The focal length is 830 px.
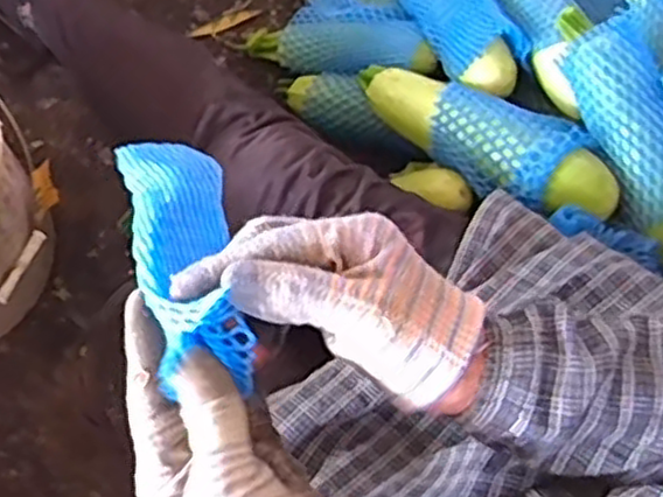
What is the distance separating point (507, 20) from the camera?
0.741m

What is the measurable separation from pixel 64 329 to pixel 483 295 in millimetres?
456

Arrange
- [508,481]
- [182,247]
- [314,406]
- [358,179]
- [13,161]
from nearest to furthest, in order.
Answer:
1. [182,247]
2. [508,481]
3. [314,406]
4. [358,179]
5. [13,161]

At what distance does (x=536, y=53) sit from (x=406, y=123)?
129 mm

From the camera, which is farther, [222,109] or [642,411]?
[222,109]

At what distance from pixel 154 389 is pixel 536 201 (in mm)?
378

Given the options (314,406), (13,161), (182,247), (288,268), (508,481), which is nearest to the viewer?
(288,268)

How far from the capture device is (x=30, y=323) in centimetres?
82.2

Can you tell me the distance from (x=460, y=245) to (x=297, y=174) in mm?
131

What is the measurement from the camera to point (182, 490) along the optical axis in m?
0.365

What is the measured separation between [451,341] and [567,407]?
0.207 ft

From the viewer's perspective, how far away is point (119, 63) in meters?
0.779

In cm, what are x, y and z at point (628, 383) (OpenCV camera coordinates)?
(14.1, 6.4, 39.6)

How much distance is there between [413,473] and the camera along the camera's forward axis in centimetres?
50.5

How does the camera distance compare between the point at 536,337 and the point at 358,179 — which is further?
the point at 358,179

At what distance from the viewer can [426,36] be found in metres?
0.797

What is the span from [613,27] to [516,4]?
13.4cm

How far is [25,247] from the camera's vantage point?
747mm

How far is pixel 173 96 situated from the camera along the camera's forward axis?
2.465ft

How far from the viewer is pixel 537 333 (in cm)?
39.3

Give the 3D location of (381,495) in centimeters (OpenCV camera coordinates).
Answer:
(2.9, 14.5, 48.8)

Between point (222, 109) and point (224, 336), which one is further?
point (222, 109)

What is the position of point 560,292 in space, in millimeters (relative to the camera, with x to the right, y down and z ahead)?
(147, 28, 536)
